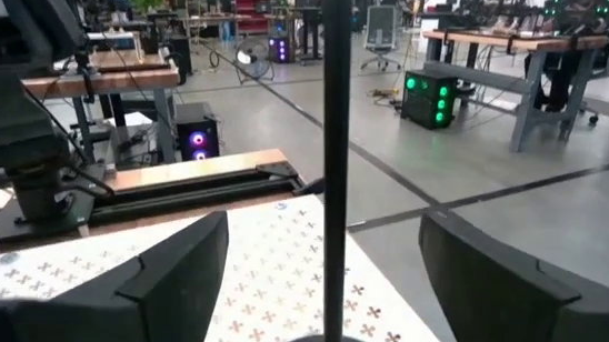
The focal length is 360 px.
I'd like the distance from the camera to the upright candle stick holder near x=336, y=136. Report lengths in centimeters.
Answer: I'd say 8 centimeters.
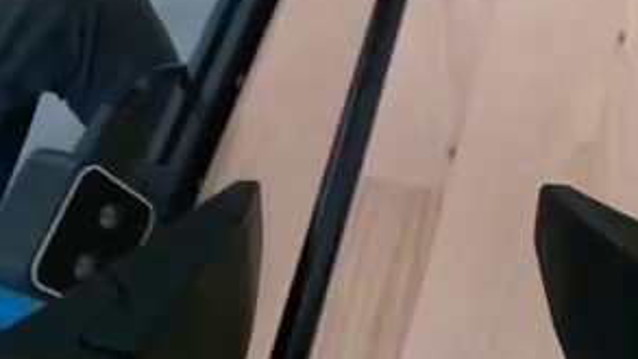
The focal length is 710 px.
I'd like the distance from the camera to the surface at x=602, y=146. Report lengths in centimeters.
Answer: I'd say 24 centimeters.
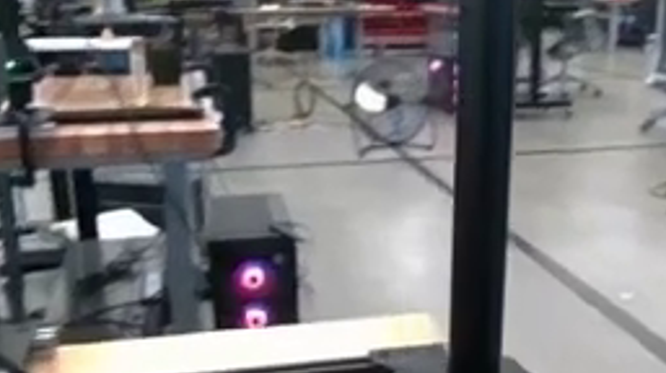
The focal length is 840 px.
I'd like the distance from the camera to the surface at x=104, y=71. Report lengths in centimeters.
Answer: I'd say 228 centimeters.
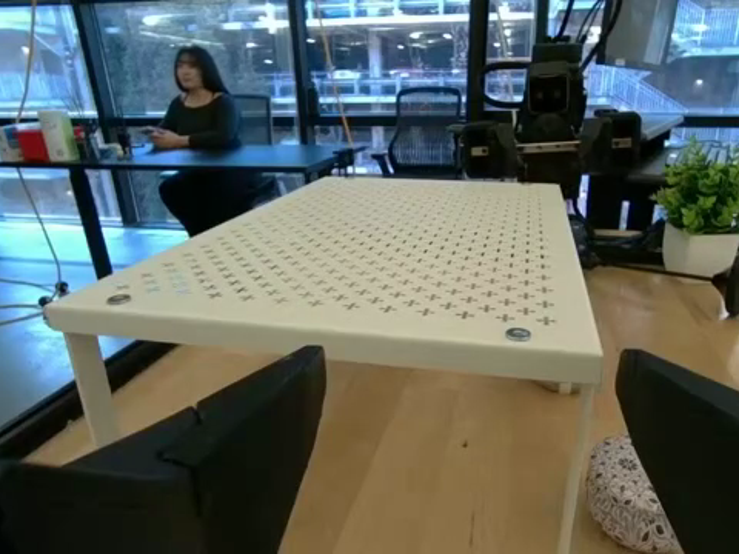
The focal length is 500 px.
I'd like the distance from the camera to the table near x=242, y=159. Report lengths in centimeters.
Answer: I'd say 233 centimeters.
